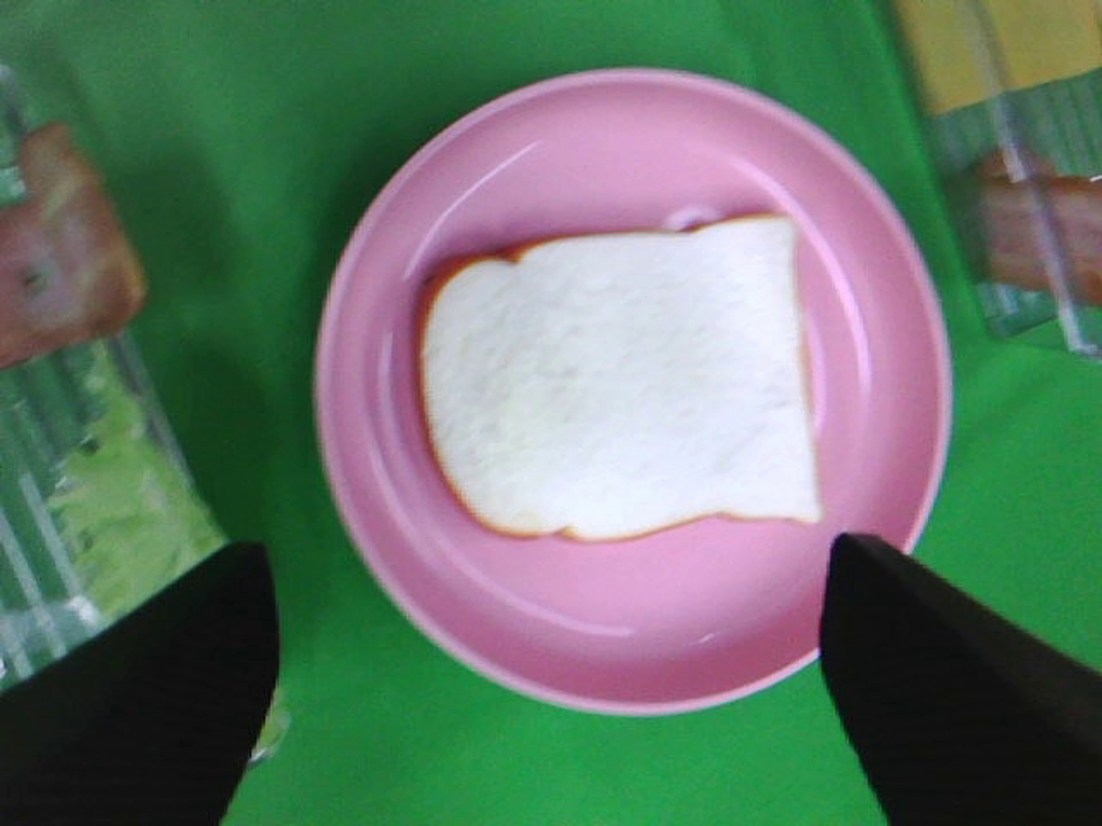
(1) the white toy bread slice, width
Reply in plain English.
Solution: I'd put it at 12.7 centimetres.
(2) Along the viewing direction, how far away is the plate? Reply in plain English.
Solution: The camera is 29.6 centimetres from the plate.
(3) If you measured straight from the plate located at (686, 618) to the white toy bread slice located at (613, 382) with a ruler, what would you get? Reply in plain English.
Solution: 9.1 centimetres or so.
